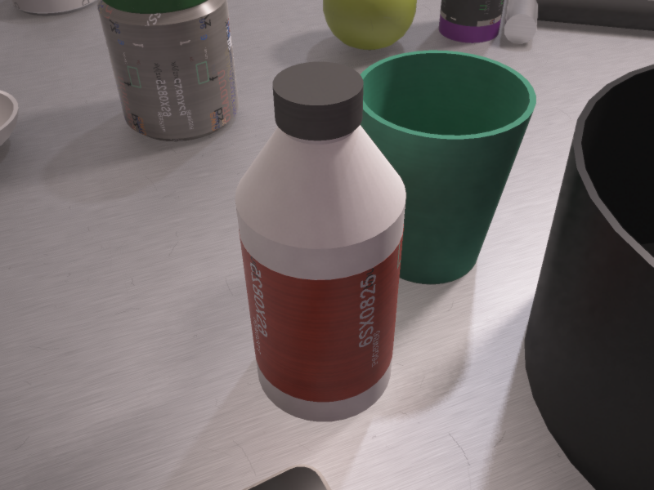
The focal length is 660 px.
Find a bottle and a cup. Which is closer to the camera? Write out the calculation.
Bottle: at (321, 248), depth: about 22.5 cm
Cup: at (441, 165), depth: about 29.2 cm
Depths: 22.5 < 29.2
Answer: bottle
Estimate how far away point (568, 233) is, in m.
0.248
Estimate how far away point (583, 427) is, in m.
0.261
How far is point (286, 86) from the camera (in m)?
0.216
